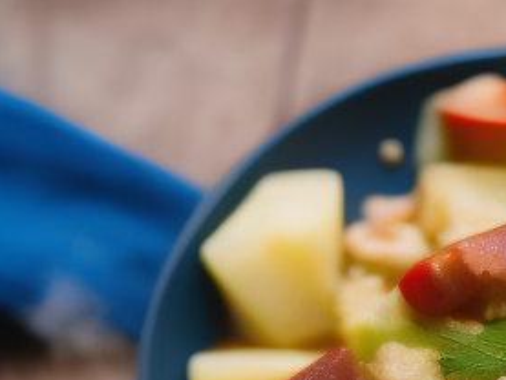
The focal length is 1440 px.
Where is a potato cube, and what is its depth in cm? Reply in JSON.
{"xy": [282, 256], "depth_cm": 34.4}
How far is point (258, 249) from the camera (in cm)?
34.4
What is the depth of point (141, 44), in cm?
41.6
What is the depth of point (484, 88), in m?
0.361
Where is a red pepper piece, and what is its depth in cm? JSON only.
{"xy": [479, 267], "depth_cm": 31.9}
